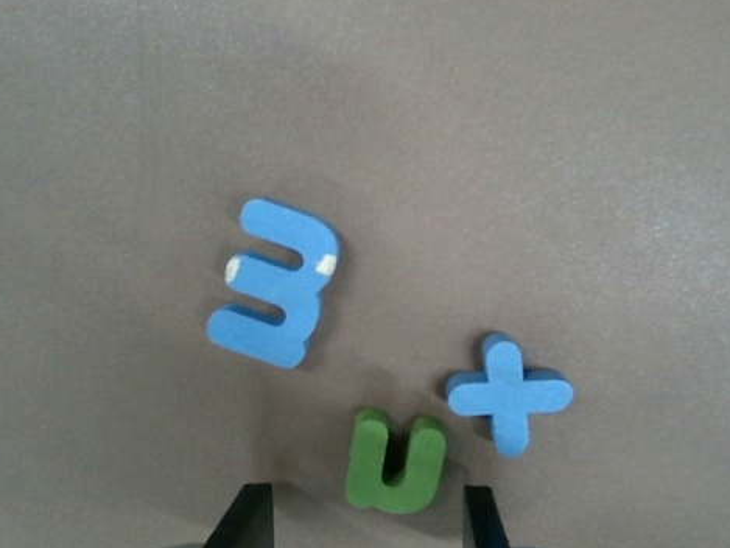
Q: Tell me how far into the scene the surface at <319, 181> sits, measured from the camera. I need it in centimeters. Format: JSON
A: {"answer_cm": 14.2}
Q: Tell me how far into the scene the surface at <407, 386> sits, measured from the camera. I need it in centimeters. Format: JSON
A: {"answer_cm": 14.9}
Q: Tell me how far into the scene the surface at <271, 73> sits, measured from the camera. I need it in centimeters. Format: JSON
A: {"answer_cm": 13.9}
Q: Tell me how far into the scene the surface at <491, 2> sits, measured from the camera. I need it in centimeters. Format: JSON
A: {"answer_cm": 13.4}
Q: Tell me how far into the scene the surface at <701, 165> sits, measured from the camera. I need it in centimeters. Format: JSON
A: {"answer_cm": 13.6}
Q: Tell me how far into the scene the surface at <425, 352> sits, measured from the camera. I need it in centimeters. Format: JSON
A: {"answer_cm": 14.7}
